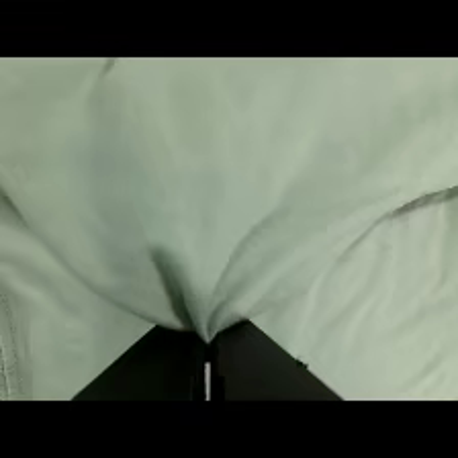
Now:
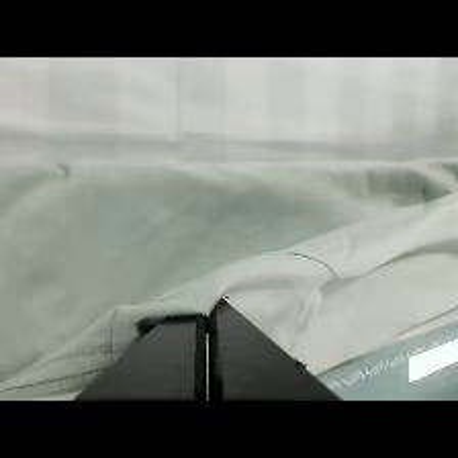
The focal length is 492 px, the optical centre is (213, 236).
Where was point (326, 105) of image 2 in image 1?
out of view
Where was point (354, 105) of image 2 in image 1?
out of view
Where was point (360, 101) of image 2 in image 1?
out of view
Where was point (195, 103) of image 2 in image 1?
out of view
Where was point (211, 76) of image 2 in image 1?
out of view
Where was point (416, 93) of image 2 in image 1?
out of view
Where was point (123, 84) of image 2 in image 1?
out of view
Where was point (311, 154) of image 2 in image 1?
out of view
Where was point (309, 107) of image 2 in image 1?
out of view
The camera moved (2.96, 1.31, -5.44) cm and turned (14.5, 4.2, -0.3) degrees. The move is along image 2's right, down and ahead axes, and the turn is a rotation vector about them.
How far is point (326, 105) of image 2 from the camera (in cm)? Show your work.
Same point in image 1: out of view, so can't triangulate
Depth by eye: about 38.1 cm
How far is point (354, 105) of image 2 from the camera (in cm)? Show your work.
Same point in image 1: out of view, so can't triangulate
Depth by eye: about 40.2 cm
